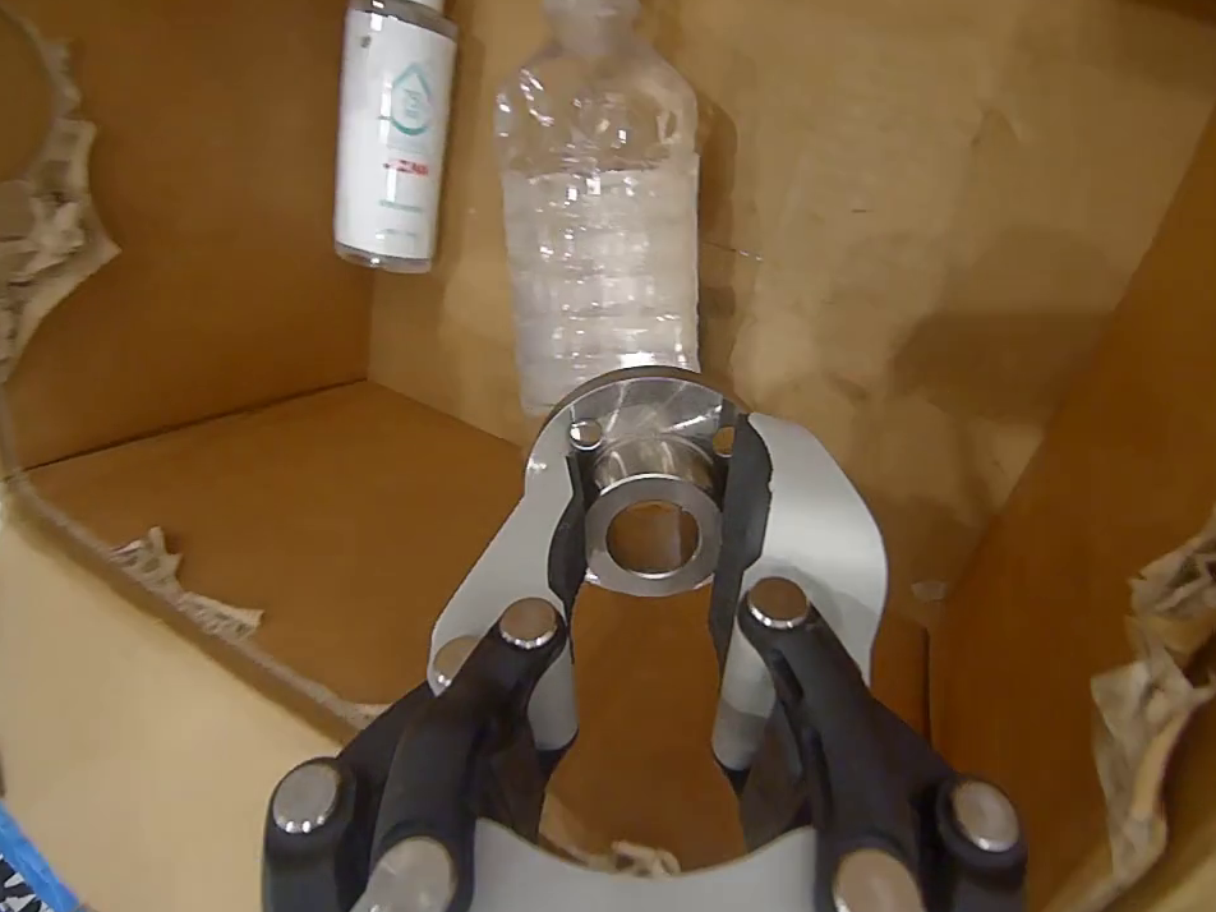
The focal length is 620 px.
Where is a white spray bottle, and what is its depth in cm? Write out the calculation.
Pixel: (395, 139)
Edge pixels: (342, 62), (454, 71)
Size in pixels = sqrt((454 - 342)^2 + (71 - 62)^2) = 112 px
True size ≈ 4.0 cm
Distance = focal length * true size / size in pixels = 620 * 4.0 / 112 = 22.1 cm
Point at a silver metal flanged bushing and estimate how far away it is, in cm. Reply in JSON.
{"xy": [644, 538], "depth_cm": 14.1}
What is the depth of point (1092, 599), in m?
0.125
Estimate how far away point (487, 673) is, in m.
0.081
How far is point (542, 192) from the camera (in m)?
0.196
